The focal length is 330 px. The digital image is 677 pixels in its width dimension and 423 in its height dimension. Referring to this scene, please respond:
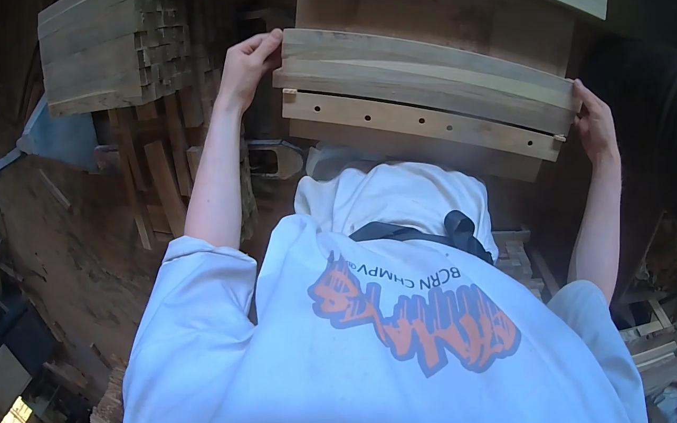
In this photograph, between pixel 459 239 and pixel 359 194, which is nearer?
pixel 459 239

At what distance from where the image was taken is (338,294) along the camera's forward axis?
239 millimetres

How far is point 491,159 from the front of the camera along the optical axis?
506 millimetres

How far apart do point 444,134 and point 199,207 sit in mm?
361

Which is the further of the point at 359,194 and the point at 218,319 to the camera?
the point at 359,194

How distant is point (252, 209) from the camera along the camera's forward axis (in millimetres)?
1311

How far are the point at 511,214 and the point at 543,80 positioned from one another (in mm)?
1257

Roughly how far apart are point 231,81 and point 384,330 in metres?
0.368

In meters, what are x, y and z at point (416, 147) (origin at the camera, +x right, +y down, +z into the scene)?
(0.127, -0.102, 0.509)

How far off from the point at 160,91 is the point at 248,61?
1.549ft

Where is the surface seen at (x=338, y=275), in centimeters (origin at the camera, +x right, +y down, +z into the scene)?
(0.0, 5.2, 26.0)

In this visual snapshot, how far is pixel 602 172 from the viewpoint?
36.2cm

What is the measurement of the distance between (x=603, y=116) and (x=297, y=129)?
506mm

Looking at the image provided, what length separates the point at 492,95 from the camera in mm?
412

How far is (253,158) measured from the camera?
1.391m

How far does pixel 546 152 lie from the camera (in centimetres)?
44.5

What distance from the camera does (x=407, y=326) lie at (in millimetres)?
249

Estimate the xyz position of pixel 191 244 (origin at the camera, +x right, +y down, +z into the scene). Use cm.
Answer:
(-17.0, 4.0, 35.0)

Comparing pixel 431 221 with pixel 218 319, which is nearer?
pixel 218 319

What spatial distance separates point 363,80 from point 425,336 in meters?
0.347

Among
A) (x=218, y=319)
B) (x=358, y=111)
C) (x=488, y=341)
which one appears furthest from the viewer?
(x=358, y=111)

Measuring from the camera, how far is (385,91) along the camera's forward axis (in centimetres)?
43.9

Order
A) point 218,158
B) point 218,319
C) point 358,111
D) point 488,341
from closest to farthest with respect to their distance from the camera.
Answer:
1. point 488,341
2. point 218,319
3. point 218,158
4. point 358,111
